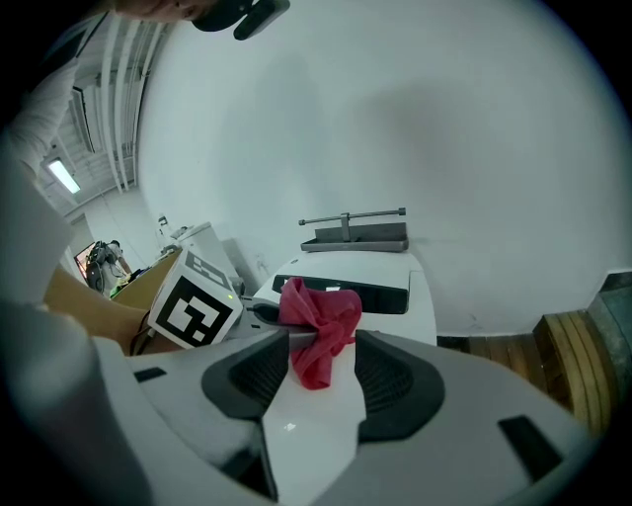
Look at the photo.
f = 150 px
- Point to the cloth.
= <318, 321>
